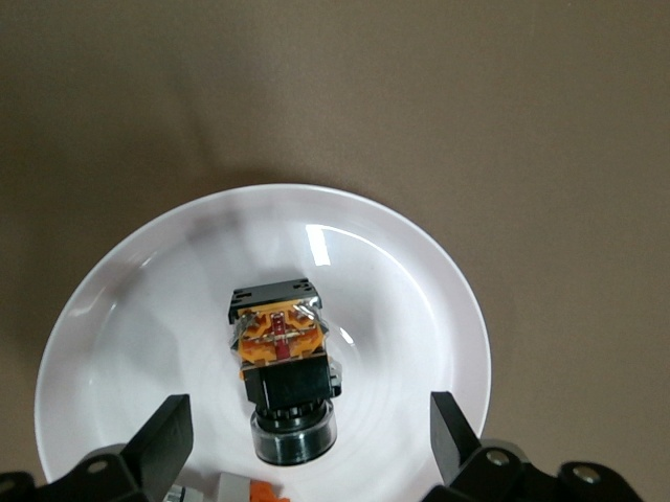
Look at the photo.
1. Can you tell if the surface at [421, 110] is more than 0.25 m away from the camera?
nope
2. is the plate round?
Yes, the plate is round.
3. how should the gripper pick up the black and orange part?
gently, by its black body
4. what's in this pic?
A black and orange component with a round black end sits on a glossy white plate on a brown surface, with dark gripper fingers at the bottom and part of a grey and orange object at the lower edge.
